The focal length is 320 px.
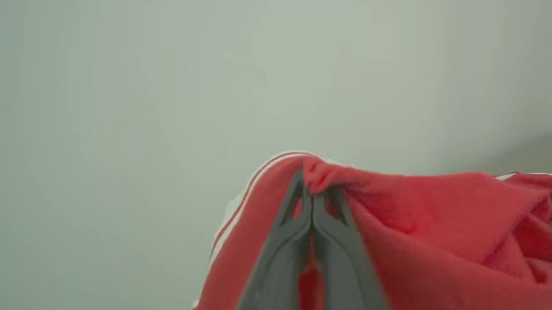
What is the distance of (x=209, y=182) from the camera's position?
60.0 centimetres

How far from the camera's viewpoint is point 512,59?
0.845 meters

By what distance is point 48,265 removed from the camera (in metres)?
0.532

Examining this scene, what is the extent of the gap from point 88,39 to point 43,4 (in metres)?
0.062

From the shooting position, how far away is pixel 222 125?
1.899 feet

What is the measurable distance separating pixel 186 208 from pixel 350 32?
462 millimetres

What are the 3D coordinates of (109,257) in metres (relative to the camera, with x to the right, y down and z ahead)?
(-0.287, 0.177, 0.567)

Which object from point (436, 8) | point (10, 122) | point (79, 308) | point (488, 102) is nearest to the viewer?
point (10, 122)

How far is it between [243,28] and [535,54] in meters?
0.913

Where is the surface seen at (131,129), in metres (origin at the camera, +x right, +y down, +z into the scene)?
(-0.225, -0.040, 0.522)

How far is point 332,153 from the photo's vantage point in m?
0.678

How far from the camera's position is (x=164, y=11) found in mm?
490

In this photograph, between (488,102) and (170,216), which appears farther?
(488,102)

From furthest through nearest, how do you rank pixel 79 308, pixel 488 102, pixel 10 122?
pixel 488 102, pixel 79 308, pixel 10 122

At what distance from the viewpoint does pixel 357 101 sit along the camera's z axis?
67.7cm

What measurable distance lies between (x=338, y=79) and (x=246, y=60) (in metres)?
0.197

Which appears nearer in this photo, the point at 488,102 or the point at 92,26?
the point at 92,26

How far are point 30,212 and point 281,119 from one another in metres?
0.428

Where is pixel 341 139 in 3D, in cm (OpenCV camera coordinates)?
(14.5, -3.4, 69.0)

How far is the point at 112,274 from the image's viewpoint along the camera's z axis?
0.579 meters

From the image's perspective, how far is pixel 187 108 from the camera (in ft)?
1.791

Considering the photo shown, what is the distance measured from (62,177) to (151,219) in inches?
5.90
